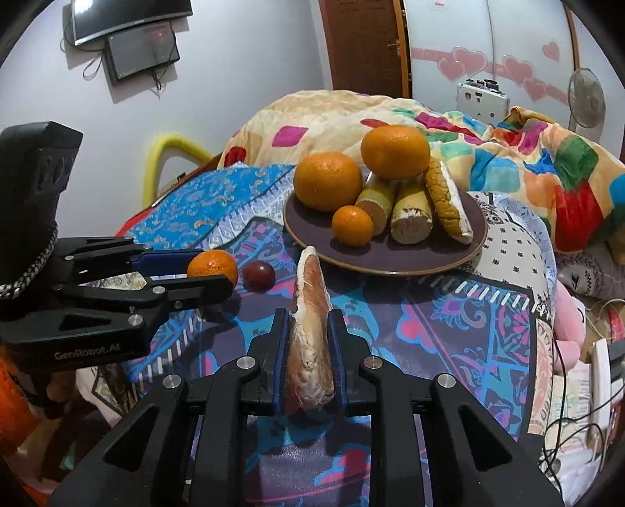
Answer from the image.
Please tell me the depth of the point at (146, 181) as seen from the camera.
102.8 cm
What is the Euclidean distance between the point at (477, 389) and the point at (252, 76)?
200.6 cm
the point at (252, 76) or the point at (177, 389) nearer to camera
the point at (177, 389)
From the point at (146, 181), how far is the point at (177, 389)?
133.5 cm
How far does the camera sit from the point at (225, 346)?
14.7 cm
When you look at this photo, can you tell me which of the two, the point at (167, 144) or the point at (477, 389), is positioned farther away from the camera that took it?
the point at (167, 144)
